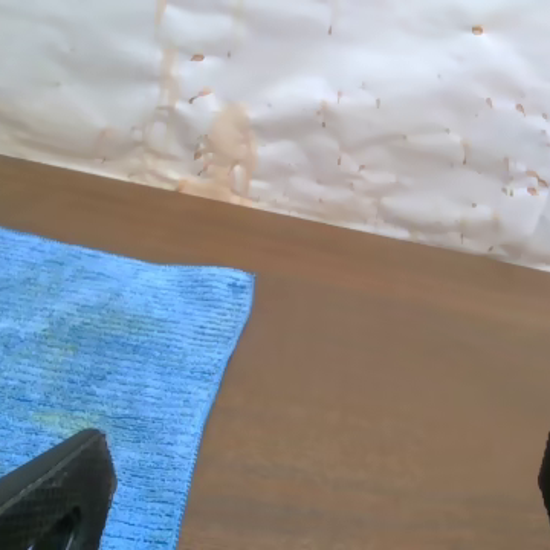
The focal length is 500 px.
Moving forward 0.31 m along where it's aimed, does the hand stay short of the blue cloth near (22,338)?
no

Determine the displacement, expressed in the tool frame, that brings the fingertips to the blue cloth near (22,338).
Shift 216 mm to the left, 116 mm down and 201 mm forward.

